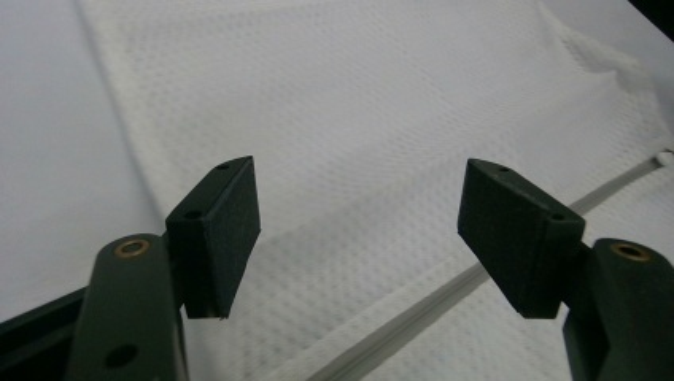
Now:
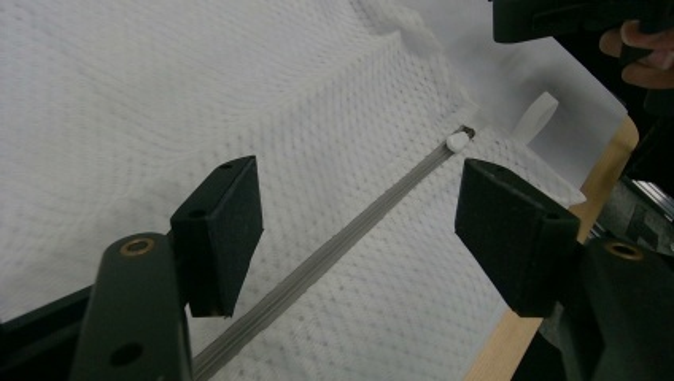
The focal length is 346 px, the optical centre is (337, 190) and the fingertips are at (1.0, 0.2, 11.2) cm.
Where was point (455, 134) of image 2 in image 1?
[663, 152]
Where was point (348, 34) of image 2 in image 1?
[563, 70]
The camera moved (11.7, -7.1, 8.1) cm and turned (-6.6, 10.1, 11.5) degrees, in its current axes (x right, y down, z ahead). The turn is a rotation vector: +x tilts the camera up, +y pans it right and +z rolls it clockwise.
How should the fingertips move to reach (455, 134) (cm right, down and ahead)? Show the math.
In image 1: (663, 152)
Lens distortion: small
Corrected for the turn = (663, 152) rotated by (6.6, -10.1, -11.5) degrees = (555, 66)
Shift in x = 555 - 455 = 100 px
Pixels from centre = 555 - 337 = 218 px
Depth = (focal length * move right - pixels from centre * move ahead) / shift = (346 * 11.7 - 218 * 8.1) / 100 = (4048.2 - 1765.8) / 100 = 2282.4 / 100 = 22.8 cm
Right of the camera = (x - centre x) * depth / focal length = (455 - 337) * 22.8 / 346 = 7.8 cm
Down from the camera = (y - centre y) * depth / focal length = (134 - 190) * 22.8 / 346 = -3.7 cm
From the fingertips = (right, down, depth) - fingertips = (7.8, -3.7, 22.8) - (1.0, 0.2, 11.2) = (6.8, -3.9, 11.6) cm
Would closing now pinch that exact spot? no
